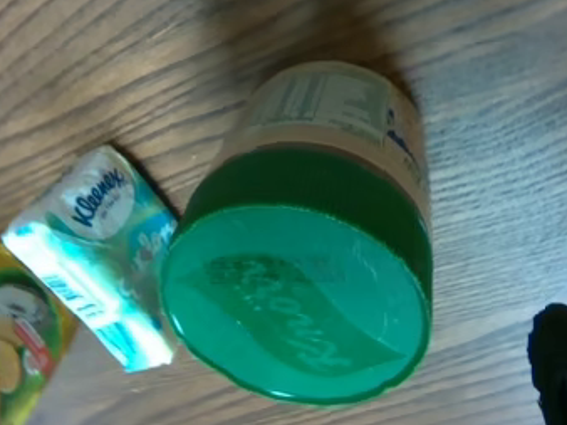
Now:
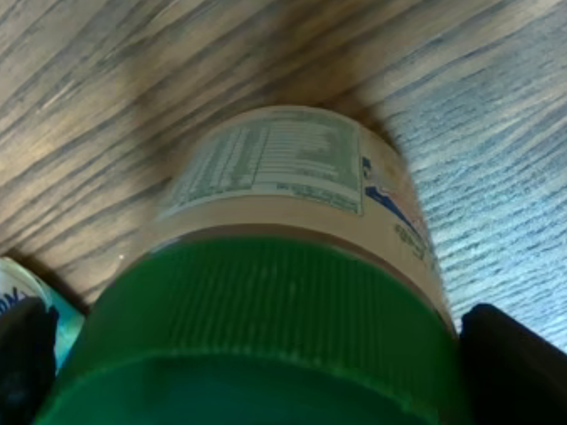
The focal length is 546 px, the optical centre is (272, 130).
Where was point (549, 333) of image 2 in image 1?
[508, 259]
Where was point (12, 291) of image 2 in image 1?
[114, 171]
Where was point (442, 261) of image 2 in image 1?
[436, 193]
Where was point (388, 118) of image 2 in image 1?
[412, 81]
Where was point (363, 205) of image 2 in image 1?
[384, 142]
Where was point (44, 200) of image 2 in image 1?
[142, 106]
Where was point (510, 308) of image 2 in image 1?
[482, 236]
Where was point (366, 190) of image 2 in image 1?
[388, 132]
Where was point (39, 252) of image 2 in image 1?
[131, 145]
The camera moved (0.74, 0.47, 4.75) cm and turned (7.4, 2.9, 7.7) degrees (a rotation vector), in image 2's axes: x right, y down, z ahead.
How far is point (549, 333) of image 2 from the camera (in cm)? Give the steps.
Same point in image 1: (508, 259)
Lens distortion: small
Without the rotation = (508, 259) rotated by (-7.4, -2.9, -7.7) degrees = (504, 300)
Parallax in x = 504 - 549 = -45 px
Pixels from centre = 504 - 272 = 232 px
Depth = (focal length × move right - pixels from centre × move ahead) / parallax = (546 × 0.74 - 232 × 4.75) / (-45) = (404.04 - 1102) / (-45) = -697.96 / (-45) = 15.5 cm
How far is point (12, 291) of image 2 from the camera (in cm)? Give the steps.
Same point in image 1: (114, 171)
Lens distortion: small
Without the rotation = (114, 171) rotated by (-7.4, -2.9, -7.7) degrees = (92, 268)
Parallax in x = 92 - 12 = 80 px
Pixels from centre = 92 - 272 = -180 px
Depth = (focal length × move right - pixels from centre × move ahead) / parallax = (546 × 0.74 - (-180) × 4.75) / 80 = (404.04 - (-855)) / 80 = 1259.04 / 80 = 15.7 cm
